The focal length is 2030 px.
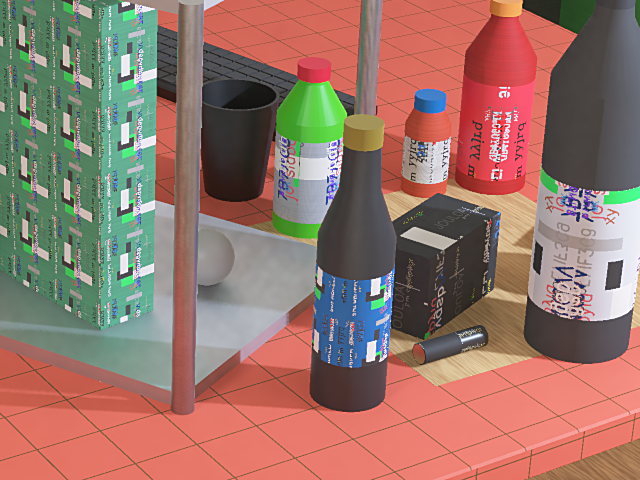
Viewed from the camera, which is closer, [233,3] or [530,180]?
[530,180]

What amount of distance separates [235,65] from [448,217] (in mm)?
526

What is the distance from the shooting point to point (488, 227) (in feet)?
5.663

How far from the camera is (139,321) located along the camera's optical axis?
5.460 feet

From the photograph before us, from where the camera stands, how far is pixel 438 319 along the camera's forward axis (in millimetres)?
1695

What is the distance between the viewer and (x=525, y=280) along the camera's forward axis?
179.2 centimetres

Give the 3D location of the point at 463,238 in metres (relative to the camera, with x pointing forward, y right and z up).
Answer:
(1.691, 0.119, 0.001)

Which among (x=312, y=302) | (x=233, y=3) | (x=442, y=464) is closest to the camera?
(x=442, y=464)

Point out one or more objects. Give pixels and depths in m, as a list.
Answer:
- box [442,262]: 1.670 m

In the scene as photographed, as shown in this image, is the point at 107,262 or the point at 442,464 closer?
the point at 442,464

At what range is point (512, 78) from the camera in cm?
190.0

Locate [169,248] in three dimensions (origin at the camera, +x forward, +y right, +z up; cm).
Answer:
(178.7, -13.2, -0.7)

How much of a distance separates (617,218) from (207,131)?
444mm

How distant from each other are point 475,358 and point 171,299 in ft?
0.849

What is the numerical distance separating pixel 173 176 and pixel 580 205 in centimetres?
49.6

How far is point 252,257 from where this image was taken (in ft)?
5.837

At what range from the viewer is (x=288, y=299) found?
1.711 metres

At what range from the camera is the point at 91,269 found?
1632 millimetres
